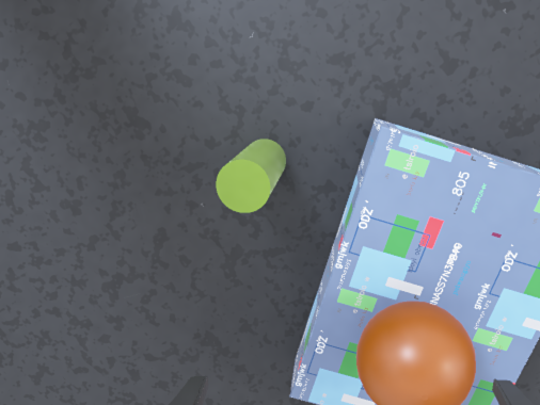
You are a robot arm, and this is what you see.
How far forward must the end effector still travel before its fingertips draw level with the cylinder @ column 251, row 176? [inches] 4.0 in
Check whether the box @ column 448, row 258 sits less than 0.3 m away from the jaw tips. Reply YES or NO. YES
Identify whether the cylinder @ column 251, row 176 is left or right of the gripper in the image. Left
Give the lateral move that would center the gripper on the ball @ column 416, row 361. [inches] Right by 1.5 in
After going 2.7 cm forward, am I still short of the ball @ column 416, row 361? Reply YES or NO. YES
